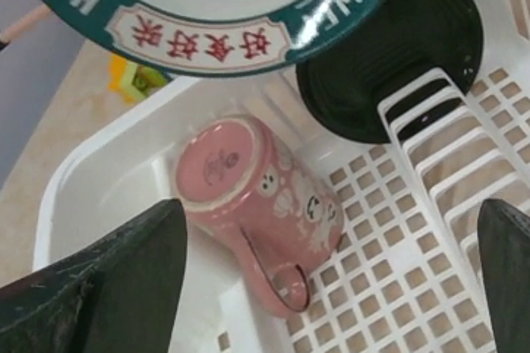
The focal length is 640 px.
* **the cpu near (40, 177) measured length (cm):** cpu not found
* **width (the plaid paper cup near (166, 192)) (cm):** plaid paper cup not found
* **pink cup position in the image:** (255, 194)
